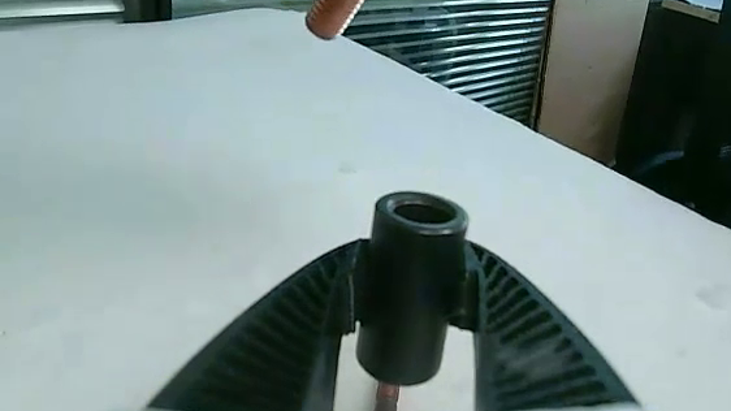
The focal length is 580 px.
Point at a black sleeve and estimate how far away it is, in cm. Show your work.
Pixel: (412, 304)
Edges: (407, 386), (416, 192)
Apparent span = sqrt((416 - 407)**2 + (386 - 192)**2) = 194 px
Actual span ~ 4.4 cm
Depth = focal length * actual span / apparent span = 580 * 4.4 / 194 = 13.2 cm
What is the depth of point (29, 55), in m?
0.561
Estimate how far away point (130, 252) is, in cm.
33.8
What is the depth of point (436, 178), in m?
0.479
